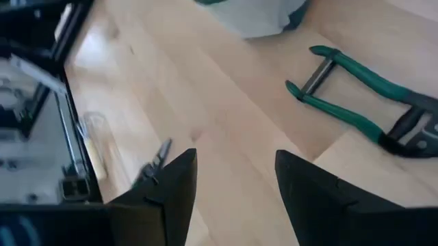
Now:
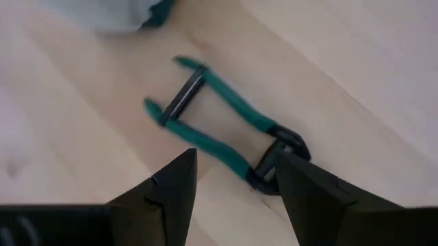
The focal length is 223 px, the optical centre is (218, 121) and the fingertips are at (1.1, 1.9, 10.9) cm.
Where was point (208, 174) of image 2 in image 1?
[342, 138]
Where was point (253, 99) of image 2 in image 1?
[383, 72]
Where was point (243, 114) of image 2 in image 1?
[374, 87]
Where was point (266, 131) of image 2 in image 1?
[399, 100]
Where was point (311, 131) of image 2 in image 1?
out of view
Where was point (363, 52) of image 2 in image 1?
out of view
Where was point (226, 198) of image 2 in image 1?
[358, 159]
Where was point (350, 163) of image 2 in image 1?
out of view
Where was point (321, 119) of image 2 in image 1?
out of view
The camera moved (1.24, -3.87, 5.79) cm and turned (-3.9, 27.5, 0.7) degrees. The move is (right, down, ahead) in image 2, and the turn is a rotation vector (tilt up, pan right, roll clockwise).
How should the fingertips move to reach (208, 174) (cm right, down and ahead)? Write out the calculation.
Match in image 1: (342, 138)
Lens distortion: small
With the camera's turn undone = (342, 138) rotated by (3.9, -27.5, -0.7) degrees = (224, 121)
Parallax in y = 121 - 174 = -53 px
Pixels from centre = 121 - 121 = 0 px
Depth = (focal length · move down - pixels from centre · move ahead) / parallax = (223 · (-3.87) - 0 · 5.79) / (-53) = (-863.01 - 0) / (-53) = -863.01 / (-53) = 16.3 cm
Right of the camera = (x - centre x) · depth / focal length = (208 - 218) · 16.3 / 223 = -0.7 cm
Down from the camera = (y - centre y) · depth / focal length = (174 - 121) · 16.3 / 223 = 3.9 cm
From the fingertips = (right, down, depth) - fingertips = (-0.7, 3.9, 16.3) - (1.1, 1.9, 10.9) = (-1.8, 2.0, 5.4) cm
Would the fingertips close on that exact spot? no
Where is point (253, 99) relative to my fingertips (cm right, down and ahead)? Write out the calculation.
Match in image 1: (383, 72)
Lens distortion: small
With the camera's turn undone = (383, 72) rotated by (3.9, -27.5, -0.7) degrees = (254, 65)
Parallax in y = 65 - 99 = -34 px
Pixels from centre = 65 - 121 = -56 px
Depth = (focal length · move down - pixels from centre · move ahead) / parallax = (223 · (-3.87) - (-56) · 5.79) / (-34) = (-863.01 - (-324.24)) / (-34) = -538.77 / (-34) = 15.8 cm
Right of the camera = (x - centre x) · depth / focal length = (253 - 218) · 15.8 / 223 = 2.5 cm
Down from the camera = (y - centre y) · depth / focal length = (99 - 121) · 15.8 / 223 = -1.6 cm
From the fingertips = (right, down, depth) - fingertips = (2.5, -1.6, 15.8) - (1.1, 1.9, 10.9) = (1.4, -3.5, 4.9) cm
Would the fingertips close on that exact spot? no
